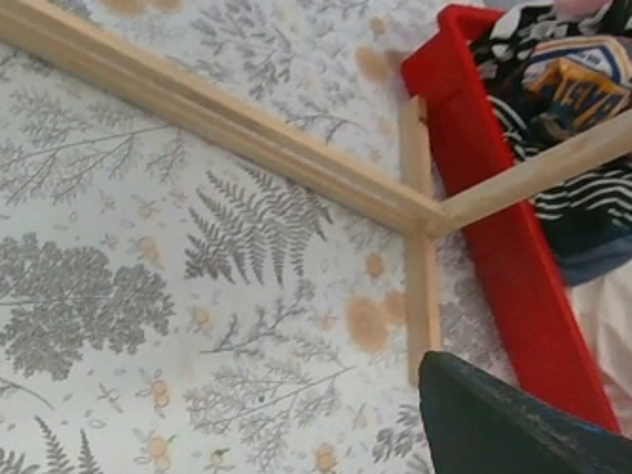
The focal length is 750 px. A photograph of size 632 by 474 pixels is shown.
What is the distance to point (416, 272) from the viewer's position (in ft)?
2.088

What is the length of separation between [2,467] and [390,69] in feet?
1.710

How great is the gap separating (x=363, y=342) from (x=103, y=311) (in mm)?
218

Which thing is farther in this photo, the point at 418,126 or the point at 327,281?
the point at 418,126

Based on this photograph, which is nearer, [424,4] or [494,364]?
[494,364]

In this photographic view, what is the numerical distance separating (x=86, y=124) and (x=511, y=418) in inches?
17.03

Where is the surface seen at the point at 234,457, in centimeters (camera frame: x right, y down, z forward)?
(-5.2, 14.2, 46.9)

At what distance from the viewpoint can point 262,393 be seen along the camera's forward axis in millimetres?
502

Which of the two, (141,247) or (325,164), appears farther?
(325,164)

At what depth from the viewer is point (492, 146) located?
0.668 m

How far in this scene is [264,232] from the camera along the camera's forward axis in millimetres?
557

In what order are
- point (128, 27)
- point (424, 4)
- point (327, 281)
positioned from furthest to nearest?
1. point (424, 4)
2. point (327, 281)
3. point (128, 27)

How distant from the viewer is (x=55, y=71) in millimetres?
487

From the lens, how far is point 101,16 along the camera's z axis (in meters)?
0.532

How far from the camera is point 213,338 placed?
49.2cm

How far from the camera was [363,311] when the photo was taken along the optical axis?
0.595 meters

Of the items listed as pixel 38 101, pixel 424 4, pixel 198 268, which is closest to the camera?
pixel 38 101

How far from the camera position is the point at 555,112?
0.680 m

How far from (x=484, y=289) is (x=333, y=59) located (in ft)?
0.819

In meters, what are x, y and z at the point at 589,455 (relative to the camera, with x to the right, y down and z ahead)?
(0.033, 0.027, 0.094)

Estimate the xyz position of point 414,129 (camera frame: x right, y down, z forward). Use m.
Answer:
(0.088, -0.097, 0.706)

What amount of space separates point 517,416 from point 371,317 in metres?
0.491

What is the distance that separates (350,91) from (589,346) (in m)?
0.303
